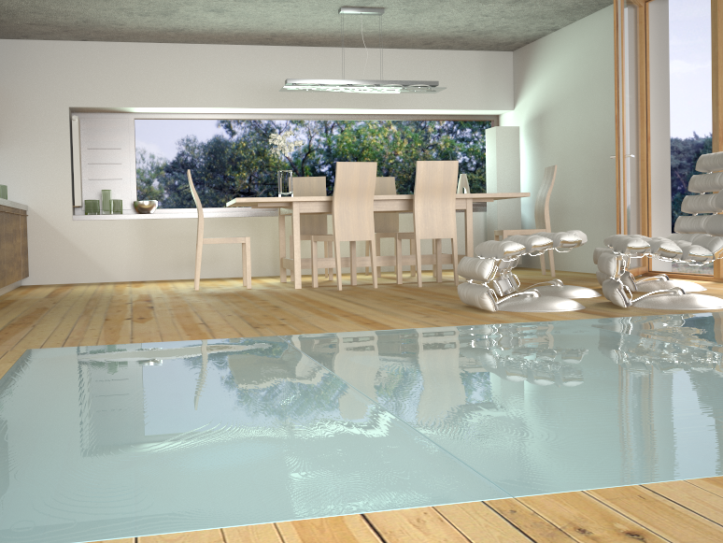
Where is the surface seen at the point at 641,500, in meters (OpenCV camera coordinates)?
(0.49, 0.40, 1.49)

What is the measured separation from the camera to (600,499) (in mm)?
1497

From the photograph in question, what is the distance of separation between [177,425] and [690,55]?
20.4 metres

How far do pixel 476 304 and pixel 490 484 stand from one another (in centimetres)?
315

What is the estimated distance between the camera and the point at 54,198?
819 cm

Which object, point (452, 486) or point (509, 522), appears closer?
point (509, 522)

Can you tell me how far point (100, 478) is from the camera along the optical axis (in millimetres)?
1651

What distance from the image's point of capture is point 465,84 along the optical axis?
30.6 ft

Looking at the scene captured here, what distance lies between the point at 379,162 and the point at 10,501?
27.1 feet

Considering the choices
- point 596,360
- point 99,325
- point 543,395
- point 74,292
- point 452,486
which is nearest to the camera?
point 452,486

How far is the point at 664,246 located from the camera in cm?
461

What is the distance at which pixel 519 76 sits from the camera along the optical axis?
9.33m

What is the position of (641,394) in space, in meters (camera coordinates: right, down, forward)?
(0.79, 0.35, 2.39)

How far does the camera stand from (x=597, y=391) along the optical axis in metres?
2.45

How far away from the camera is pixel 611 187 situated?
25.3 feet

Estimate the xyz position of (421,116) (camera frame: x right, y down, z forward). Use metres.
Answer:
(0.70, -1.80, 9.63)

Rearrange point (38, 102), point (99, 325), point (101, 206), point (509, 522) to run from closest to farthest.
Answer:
point (509, 522) → point (99, 325) → point (38, 102) → point (101, 206)

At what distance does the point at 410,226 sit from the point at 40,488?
7784mm

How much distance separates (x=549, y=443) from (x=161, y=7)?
624cm

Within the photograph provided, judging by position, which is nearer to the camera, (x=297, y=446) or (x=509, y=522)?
(x=509, y=522)

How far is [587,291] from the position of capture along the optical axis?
18.2 feet

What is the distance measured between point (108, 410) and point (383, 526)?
3.83 ft
